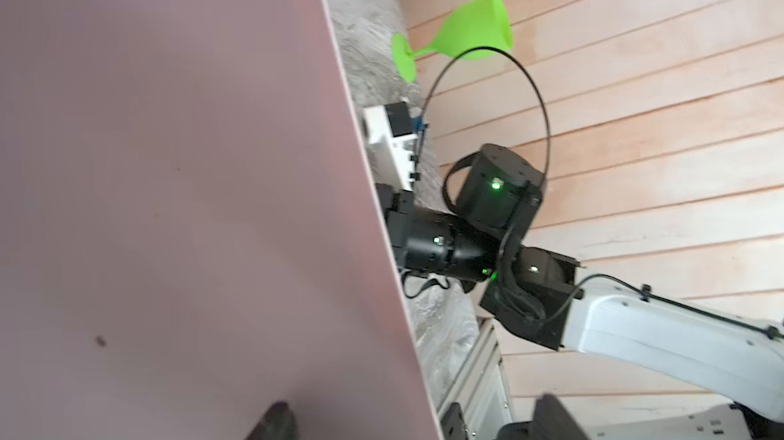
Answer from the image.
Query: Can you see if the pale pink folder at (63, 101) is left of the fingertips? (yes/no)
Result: Yes
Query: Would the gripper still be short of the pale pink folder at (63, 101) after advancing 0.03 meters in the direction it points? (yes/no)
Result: Yes
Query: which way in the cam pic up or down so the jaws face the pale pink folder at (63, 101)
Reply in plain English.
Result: In this camera frame, the fingers aim at the pale pink folder at (63, 101) once they move up.
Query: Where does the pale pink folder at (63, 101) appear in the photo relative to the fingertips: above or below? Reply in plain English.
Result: In the photo, the pale pink folder at (63, 101) is above the fingertips.
